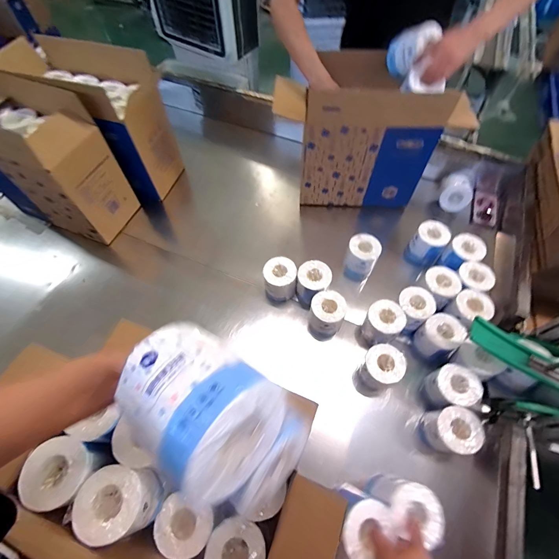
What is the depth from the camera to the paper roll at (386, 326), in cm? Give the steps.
Edges: (383, 299), (383, 343)
Physical size across the line of sight ≈ 12.4 cm
Apparent size = 343 - 299 = 44 px
Focal length ≈ 300 px
Distance from the camera = focal length × physical size / apparent size = 300 × 12.4 / 44 = 84.5 cm
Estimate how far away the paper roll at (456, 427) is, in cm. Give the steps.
Edges: (419, 430), (484, 430)
Physical size across the line of sight ≈ 15.5 cm
Apparent size = 484 - 419 = 65 px
Distance from the camera = focal length × physical size / apparent size = 300 × 15.5 / 65 = 71.5 cm
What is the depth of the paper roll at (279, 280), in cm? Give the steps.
Edges: (279, 256), (279, 303)
Physical size across the line of sight ≈ 14.5 cm
Apparent size = 303 - 256 = 47 px
Distance from the camera = focal length × physical size / apparent size = 300 × 14.5 / 47 = 92.6 cm
